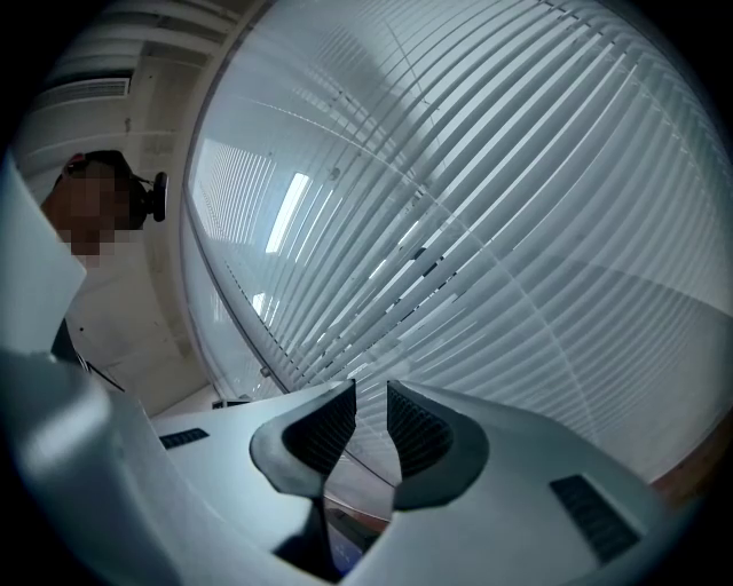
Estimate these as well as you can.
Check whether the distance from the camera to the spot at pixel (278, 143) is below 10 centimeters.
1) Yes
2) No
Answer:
2) No
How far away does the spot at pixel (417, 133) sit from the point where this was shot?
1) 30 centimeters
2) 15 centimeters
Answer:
2) 15 centimeters
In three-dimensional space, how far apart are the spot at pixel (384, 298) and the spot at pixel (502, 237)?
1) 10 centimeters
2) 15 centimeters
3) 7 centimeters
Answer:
2) 15 centimeters
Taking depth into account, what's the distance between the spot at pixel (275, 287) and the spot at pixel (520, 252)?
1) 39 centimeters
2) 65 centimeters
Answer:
1) 39 centimeters
